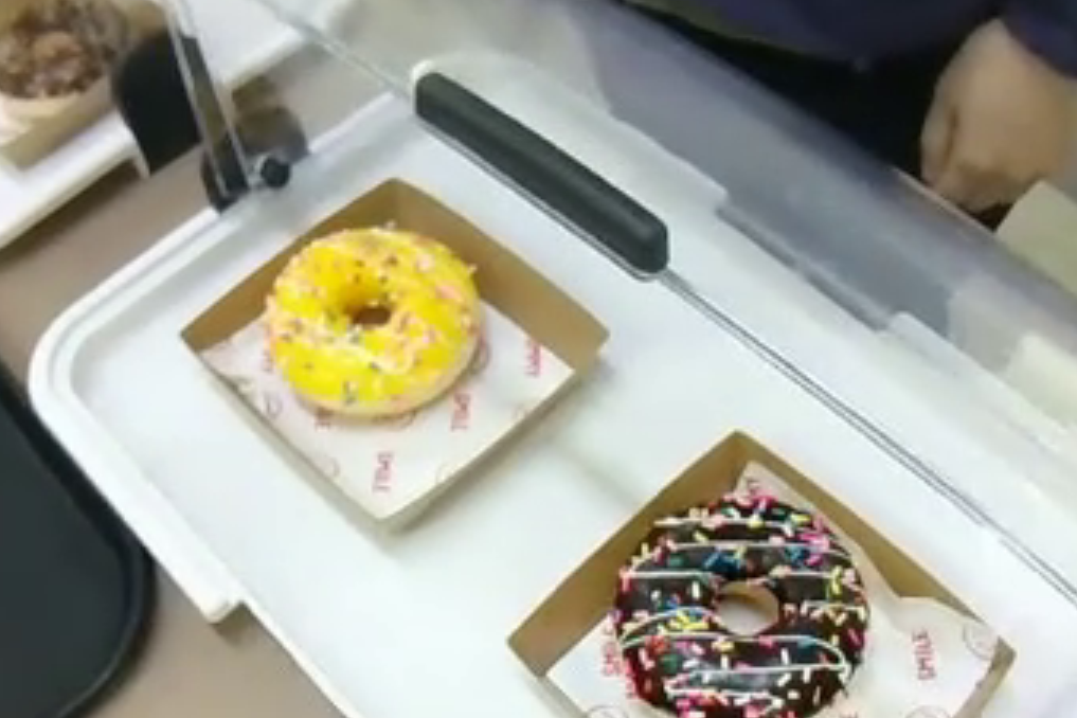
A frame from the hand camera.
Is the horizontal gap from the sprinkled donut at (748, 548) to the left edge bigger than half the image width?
yes

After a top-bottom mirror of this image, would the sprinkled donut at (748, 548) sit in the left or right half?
right

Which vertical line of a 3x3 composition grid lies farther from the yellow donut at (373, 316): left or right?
right

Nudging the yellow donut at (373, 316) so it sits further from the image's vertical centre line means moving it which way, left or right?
left

